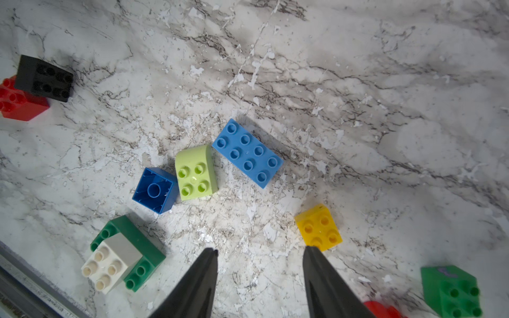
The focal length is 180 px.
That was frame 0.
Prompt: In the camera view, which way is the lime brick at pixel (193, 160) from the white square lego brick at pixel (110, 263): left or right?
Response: Right

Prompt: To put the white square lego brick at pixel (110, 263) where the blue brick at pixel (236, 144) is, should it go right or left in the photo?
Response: Right

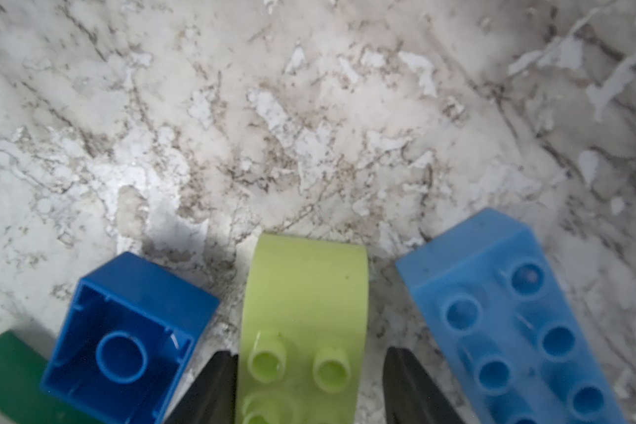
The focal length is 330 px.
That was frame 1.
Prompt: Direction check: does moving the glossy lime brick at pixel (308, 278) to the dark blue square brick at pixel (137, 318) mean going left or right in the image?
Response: Left

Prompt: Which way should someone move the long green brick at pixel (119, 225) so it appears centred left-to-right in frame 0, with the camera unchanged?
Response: Right

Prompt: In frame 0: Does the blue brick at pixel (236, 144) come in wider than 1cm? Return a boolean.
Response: True

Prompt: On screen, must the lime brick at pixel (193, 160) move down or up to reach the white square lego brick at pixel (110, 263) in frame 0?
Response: Down

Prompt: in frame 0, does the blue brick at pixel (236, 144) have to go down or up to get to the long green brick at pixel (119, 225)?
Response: Down

